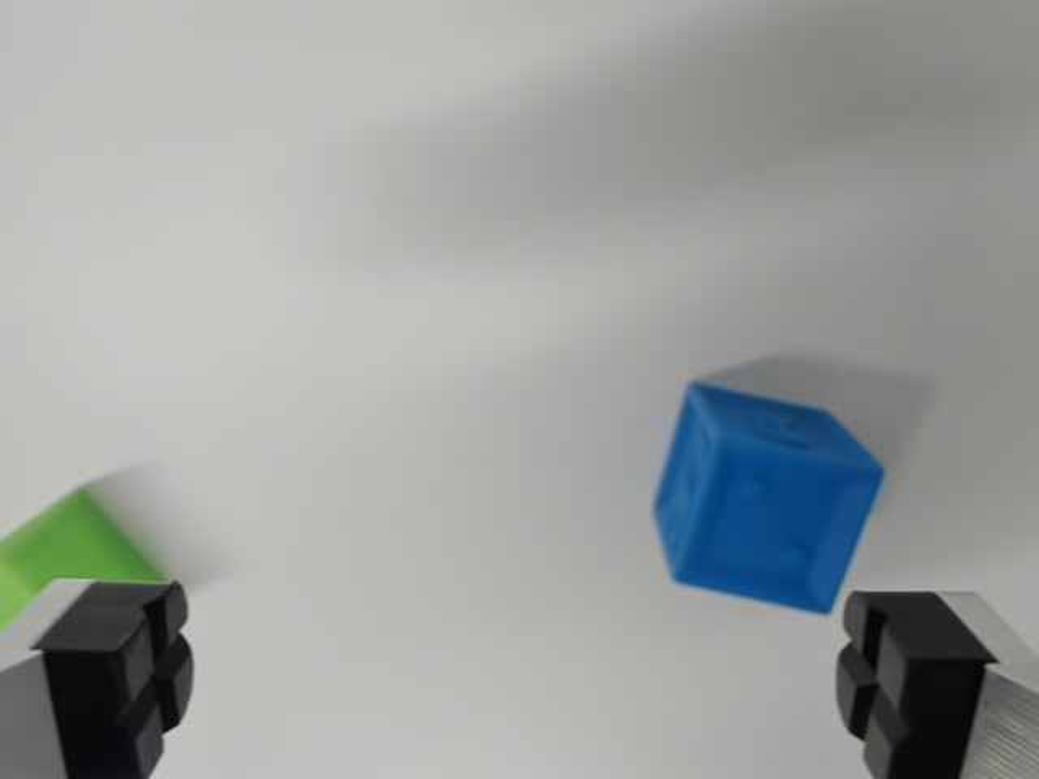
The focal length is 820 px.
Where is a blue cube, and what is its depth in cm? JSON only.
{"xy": [770, 487], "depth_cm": 26.5}
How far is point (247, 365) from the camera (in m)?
0.305
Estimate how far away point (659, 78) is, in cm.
27.4
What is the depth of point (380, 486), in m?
0.320
